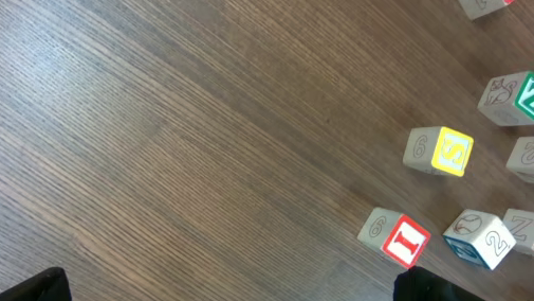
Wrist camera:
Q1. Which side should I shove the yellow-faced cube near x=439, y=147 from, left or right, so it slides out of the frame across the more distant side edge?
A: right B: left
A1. A

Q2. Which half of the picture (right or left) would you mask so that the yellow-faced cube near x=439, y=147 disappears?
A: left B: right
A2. B

